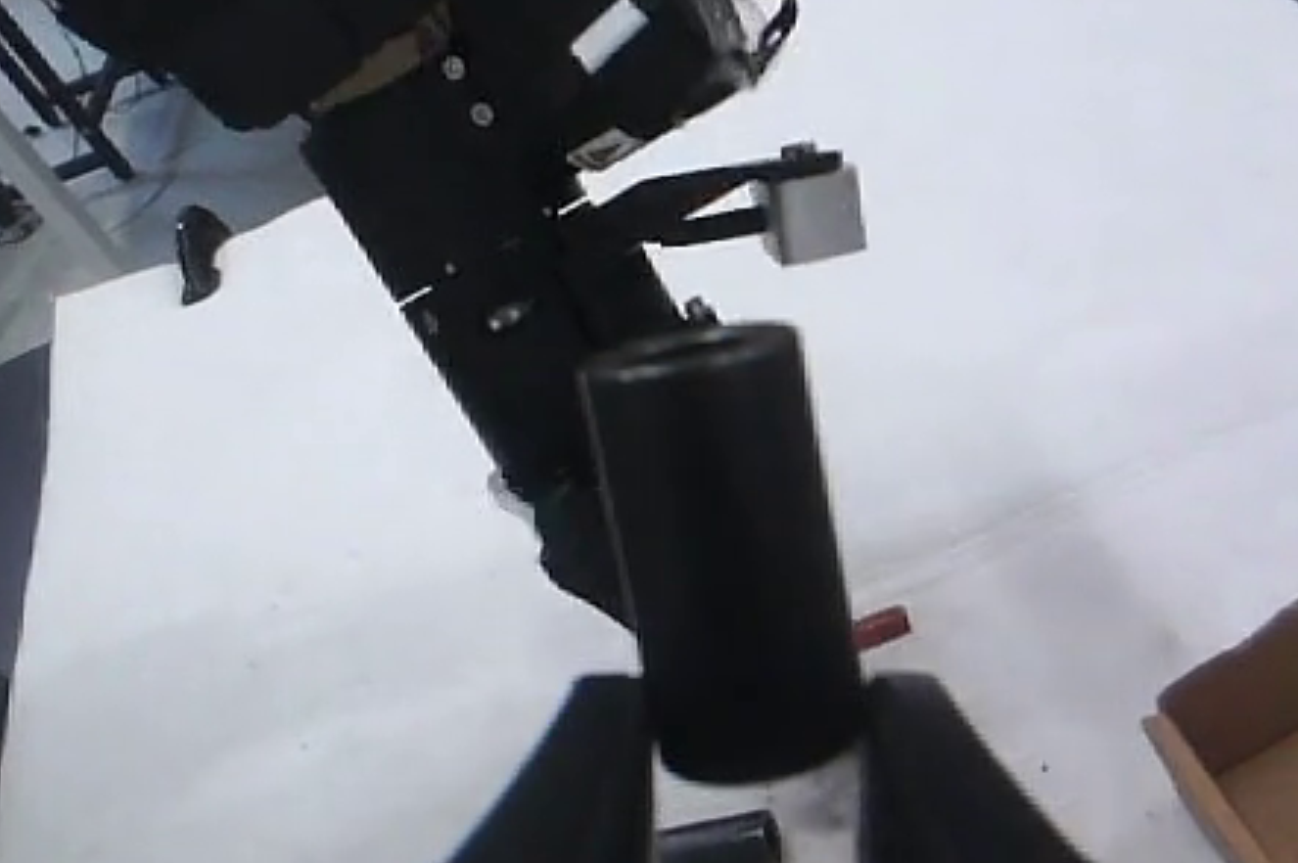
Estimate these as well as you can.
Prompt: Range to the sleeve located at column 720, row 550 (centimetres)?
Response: 11.0 centimetres

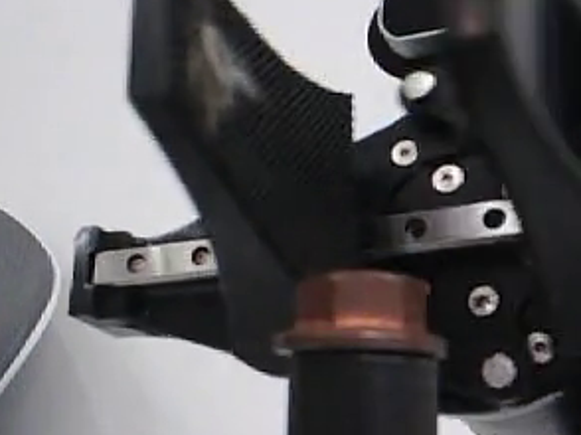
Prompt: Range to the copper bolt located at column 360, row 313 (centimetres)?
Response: 10.9 centimetres

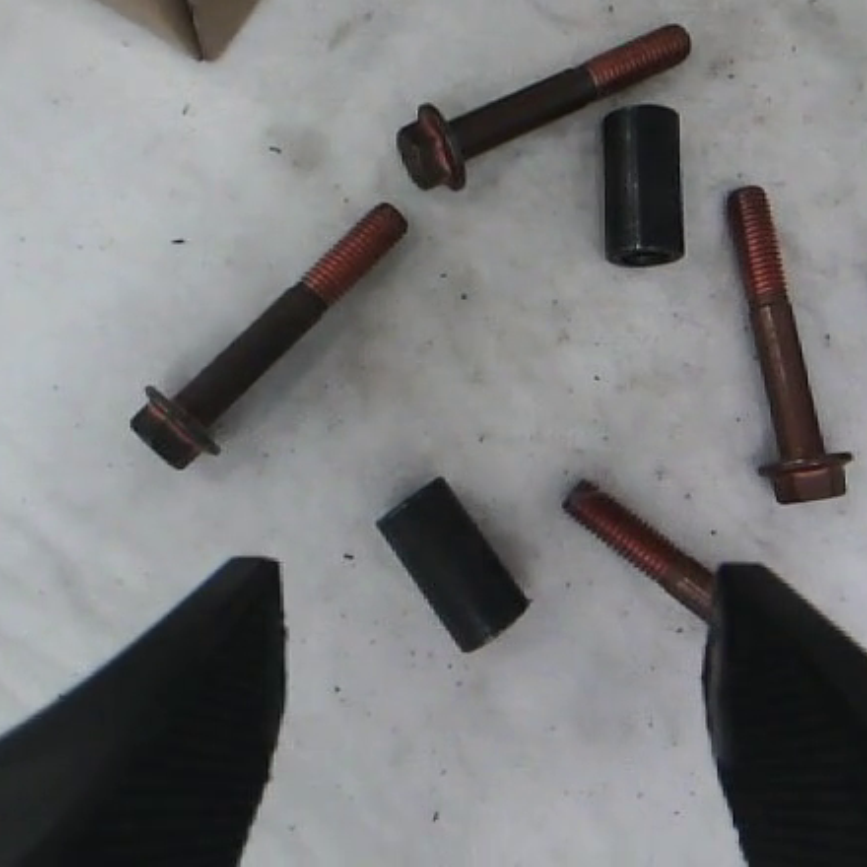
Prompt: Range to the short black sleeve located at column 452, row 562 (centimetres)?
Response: 20.1 centimetres

